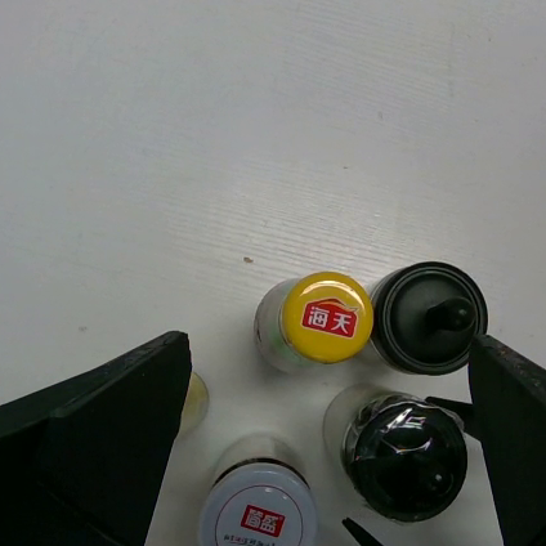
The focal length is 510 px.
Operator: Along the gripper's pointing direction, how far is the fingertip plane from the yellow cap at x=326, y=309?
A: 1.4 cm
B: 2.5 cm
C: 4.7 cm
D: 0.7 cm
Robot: B
